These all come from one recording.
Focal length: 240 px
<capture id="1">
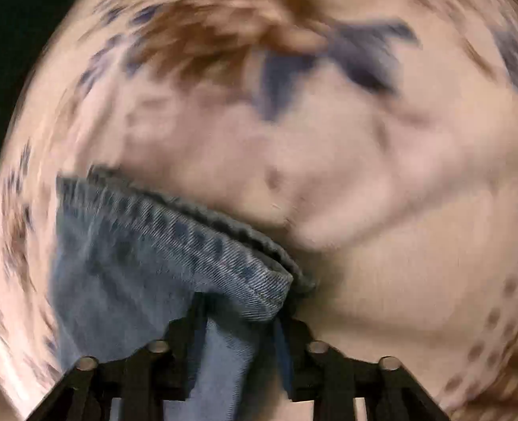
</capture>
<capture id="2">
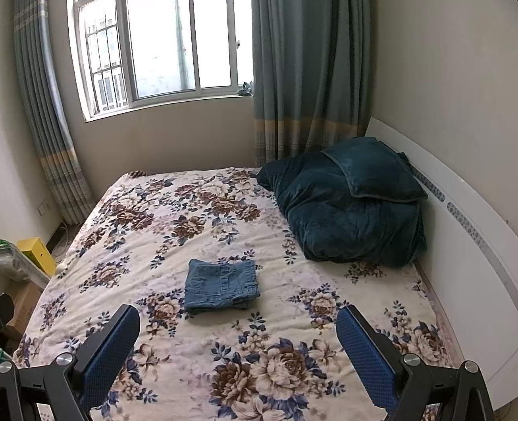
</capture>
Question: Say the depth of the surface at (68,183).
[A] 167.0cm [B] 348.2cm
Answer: [A] 167.0cm

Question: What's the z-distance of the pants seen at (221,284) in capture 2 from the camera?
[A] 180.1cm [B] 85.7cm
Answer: [B] 85.7cm

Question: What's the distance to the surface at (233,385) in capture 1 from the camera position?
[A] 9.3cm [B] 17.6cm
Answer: [A] 9.3cm

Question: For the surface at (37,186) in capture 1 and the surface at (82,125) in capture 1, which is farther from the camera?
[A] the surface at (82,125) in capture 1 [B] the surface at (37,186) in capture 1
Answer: [B] the surface at (37,186) in capture 1

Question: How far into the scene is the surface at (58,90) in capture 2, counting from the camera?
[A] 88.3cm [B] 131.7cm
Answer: [B] 131.7cm

